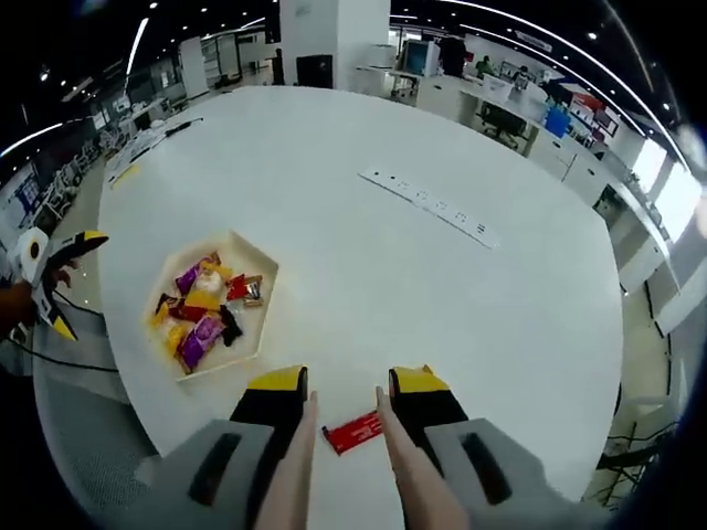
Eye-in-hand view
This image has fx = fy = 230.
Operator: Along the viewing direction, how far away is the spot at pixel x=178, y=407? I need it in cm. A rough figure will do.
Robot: 19 cm
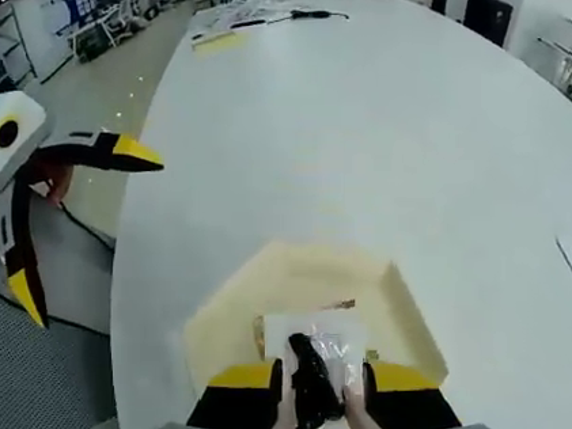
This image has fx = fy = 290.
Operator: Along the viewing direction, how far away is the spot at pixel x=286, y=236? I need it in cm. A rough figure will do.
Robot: 31 cm
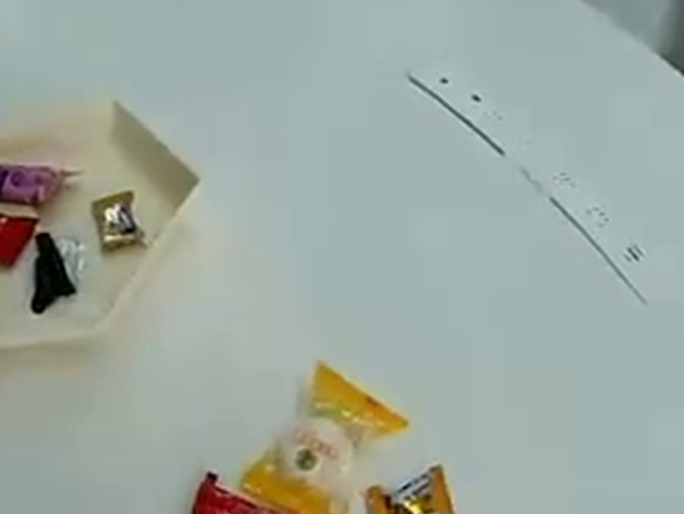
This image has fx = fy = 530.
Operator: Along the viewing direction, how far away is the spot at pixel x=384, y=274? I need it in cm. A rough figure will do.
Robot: 33 cm
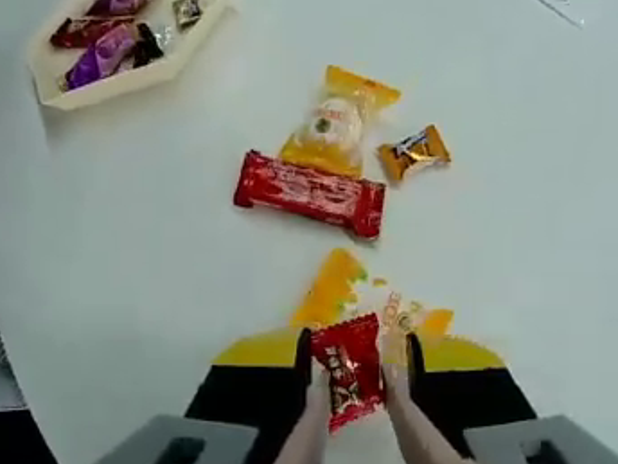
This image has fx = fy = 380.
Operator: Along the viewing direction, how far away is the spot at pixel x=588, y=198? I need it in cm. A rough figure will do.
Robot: 21 cm
